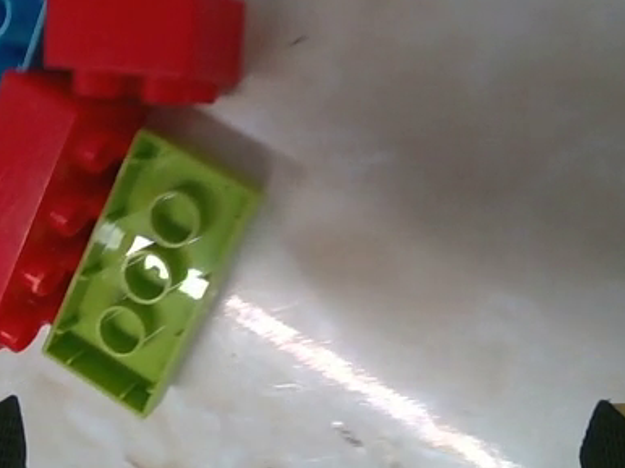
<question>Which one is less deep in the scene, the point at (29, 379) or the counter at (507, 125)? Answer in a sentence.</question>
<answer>The counter at (507, 125) is nearer the lens.</answer>
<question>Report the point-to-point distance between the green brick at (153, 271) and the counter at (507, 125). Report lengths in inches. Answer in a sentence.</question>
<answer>It's about 3.5 inches.</answer>
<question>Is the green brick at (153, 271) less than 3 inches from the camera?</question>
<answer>no</answer>
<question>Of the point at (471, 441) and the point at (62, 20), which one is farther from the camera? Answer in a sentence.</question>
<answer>I think the point at (471, 441).</answer>
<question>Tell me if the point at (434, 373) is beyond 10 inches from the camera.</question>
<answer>no</answer>
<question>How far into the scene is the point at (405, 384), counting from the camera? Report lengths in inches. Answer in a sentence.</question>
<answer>It's 6.1 inches away.</answer>
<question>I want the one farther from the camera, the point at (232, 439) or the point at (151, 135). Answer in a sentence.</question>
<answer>The point at (232, 439) lies farther out.</answer>
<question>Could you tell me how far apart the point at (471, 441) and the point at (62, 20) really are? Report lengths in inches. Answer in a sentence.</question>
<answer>They're about 5.1 inches apart.</answer>
